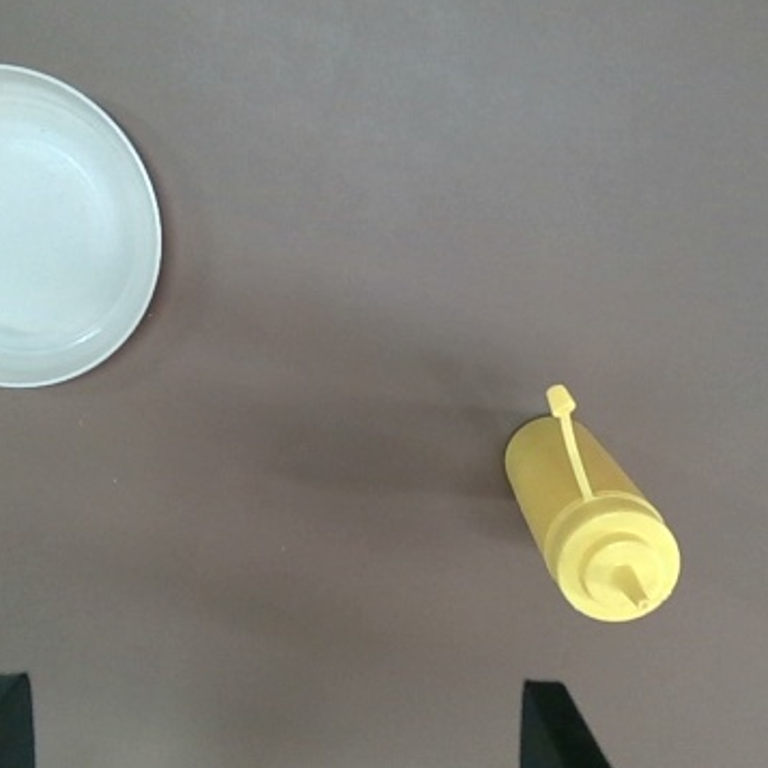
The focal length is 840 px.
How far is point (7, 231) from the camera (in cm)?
53.5
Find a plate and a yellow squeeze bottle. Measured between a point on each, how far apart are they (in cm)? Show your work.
Plate: at (1, 201), depth: about 53.0 cm
Yellow squeeze bottle: at (607, 549), depth: about 40.3 cm
Offset across the image: about 40.0 cm
Depth offset = 53.0 - 40.3 = 12.7 cm
Total distance = sqrt(offset across the image^2 + depth offset^2) = sqrt(40.0^2 + 12.7^2) = 42.0 cm
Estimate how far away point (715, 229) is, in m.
0.527
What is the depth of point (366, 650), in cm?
61.5
